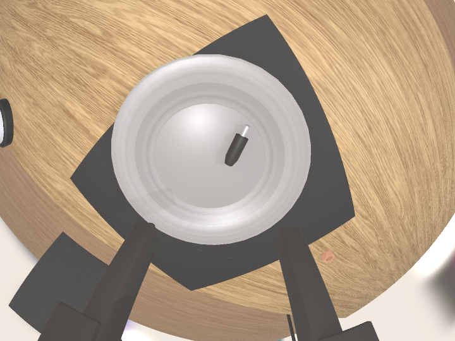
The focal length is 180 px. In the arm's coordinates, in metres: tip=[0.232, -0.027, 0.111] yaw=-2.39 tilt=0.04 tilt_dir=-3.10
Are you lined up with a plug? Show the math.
Plug: at (237, 146)
Where the gripper would land: (219, 175)
Offset right in the image ≈ 0.016 m
Offset up in the image ≈ 0.032 m
Image right, in the arm's axes = (cos(yaw), sin(yaw)) = (cos(-2.39), sin(-2.39)) = (-0.731, -0.683)
Image up, in the arm's axes = (-sin(yaw), cos(yaw)) = (0.683, -0.731)
Move = offset right × image right + offset up × image up = 0.016 × (-0.731, -0.683) + 0.032 × (0.683, -0.731) = (0.010, -0.034) m
Target = tip + move = (0.232, -0.027) + (0.010, -0.034) = (0.242, -0.061) m
Distance to move = √(0.010² + (-0.034)²) = 0.035 m
Lined up (within 0.02 m)? 0.035 ≥ 0.02, so no
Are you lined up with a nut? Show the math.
Nut: at (327, 254)
Where the gripper would land: (219, 175)
Offset right in the image ≈ 0.165 m
Offset up in the image ≈ -0.137 m
Image right, in the arm's axes = (cos(yaw), sin(yaw)) = (cos(-2.39), sin(-2.39)) = (-0.731, -0.683)
Image up, in the arm's axes = (-sin(yaw), cos(yaw)) = (0.683, -0.731)
Move = offset right × image right + offset up × image up = 0.165 × (-0.731, -0.683) + (-0.137) × (0.683, -0.731) = (-0.214, -0.013) m
Target = tip + move = (0.232, -0.027) + (-0.214, -0.013) = (0.018, -0.040) m
Distance to move = √((-0.214)² + (-0.013)²) = 0.214 m
Lined up (within 0.02 m)? 0.214 ≥ 0.02, so no
